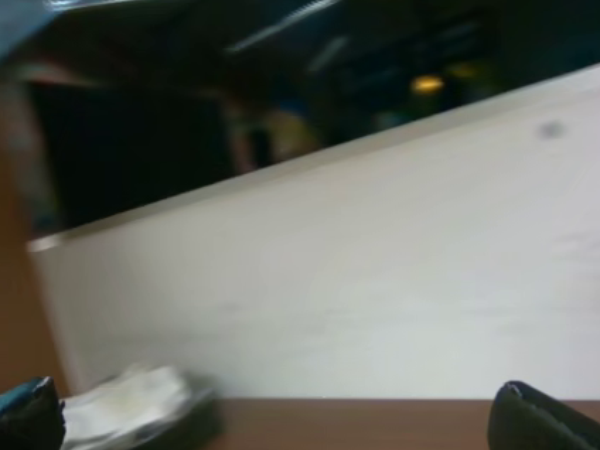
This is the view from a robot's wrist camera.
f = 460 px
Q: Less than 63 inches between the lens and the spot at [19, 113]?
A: Yes.
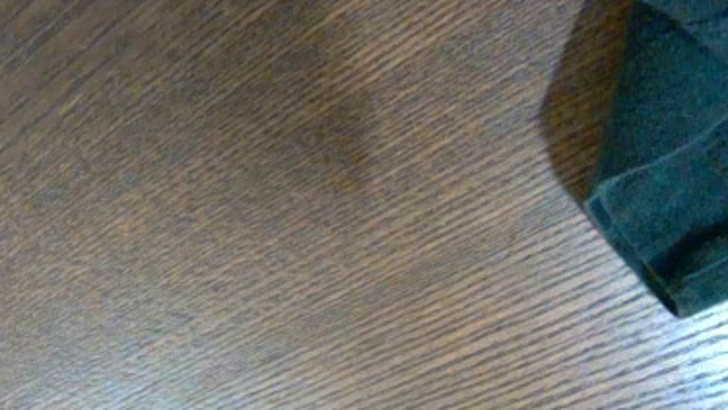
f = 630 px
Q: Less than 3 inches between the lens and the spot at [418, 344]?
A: No.
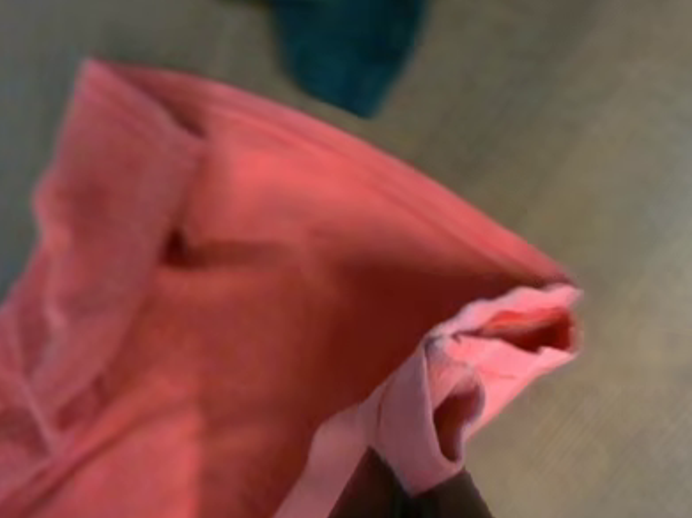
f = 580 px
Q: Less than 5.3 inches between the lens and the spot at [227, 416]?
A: No.
